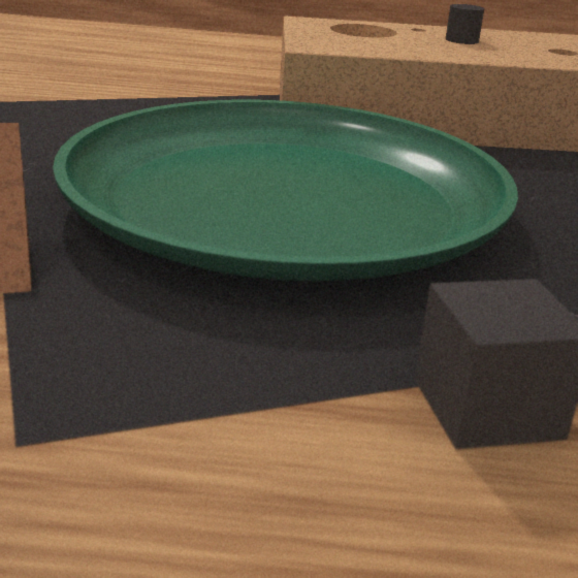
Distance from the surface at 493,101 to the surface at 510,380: 9.2 in
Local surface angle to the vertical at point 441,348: 0 degrees
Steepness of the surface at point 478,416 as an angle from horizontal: 90 degrees
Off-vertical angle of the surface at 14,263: 39 degrees
